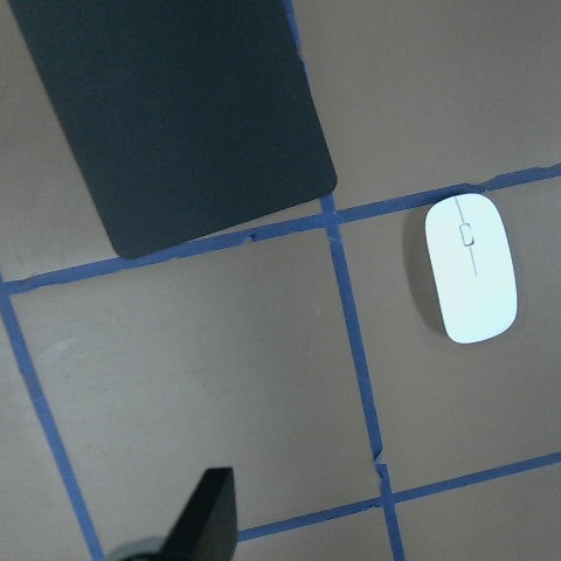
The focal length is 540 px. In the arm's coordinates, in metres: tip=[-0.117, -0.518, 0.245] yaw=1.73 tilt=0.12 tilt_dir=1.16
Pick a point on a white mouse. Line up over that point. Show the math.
White mouse: at (466, 239)
Where the gripper would land: (338, 299)
Error right in the image ≈ 0.090 m
Error up in the image ≈ 0.045 m
Image right, in the arm's axes = (cos(yaw), sin(yaw)) = (cos(1.73), sin(1.73)) = (-0.159, 0.987)
Image up, in the arm's axes = (-sin(yaw), cos(yaw)) = (-0.987, -0.159)
Move = error right × image right + error up × image up = 0.090 × (-0.159, 0.987) + 0.045 × (-0.987, -0.159) = (-0.059, 0.082) m
Target = tip + move = (-0.117, -0.518) + (-0.059, 0.082) = (-0.176, -0.436) m
Length of the move = √((-0.059)² + 0.082²) = 0.101 m
Lined up before the move (within 0.02 m)? 0.101 ≥ 0.02, so no
